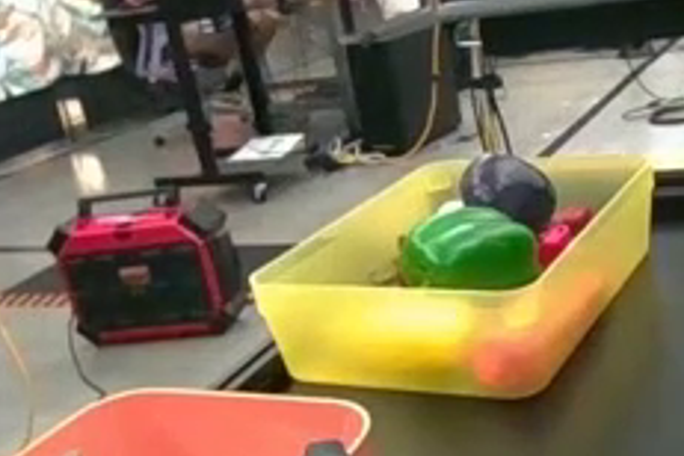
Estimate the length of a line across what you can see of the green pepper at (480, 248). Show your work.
Actual size ≈ 7.9 cm
Edge pixels: (404, 248), (534, 248)
Size in the image = 534 − 404 = 130 px
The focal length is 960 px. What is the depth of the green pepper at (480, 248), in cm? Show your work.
Depth = focal length × actual size / size in the image = 960 × 7.9 / 130 = 58.3 cm
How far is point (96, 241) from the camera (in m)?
2.89
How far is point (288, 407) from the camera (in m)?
0.43
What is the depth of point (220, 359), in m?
2.79
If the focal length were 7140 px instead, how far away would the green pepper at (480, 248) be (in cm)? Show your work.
Depth = focal length × actual size / size in the image = 7140 × 7.9 / 130 = 433.9 cm
